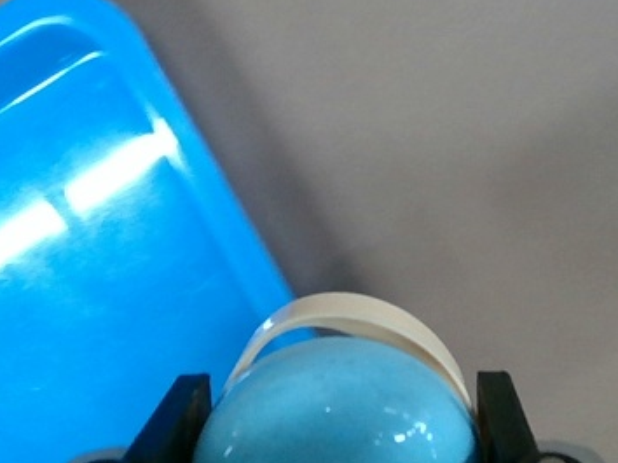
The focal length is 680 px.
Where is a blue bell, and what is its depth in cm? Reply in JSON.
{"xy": [336, 432], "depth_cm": 12.3}
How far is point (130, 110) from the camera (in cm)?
27.8
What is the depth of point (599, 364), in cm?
27.9
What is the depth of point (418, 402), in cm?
12.9
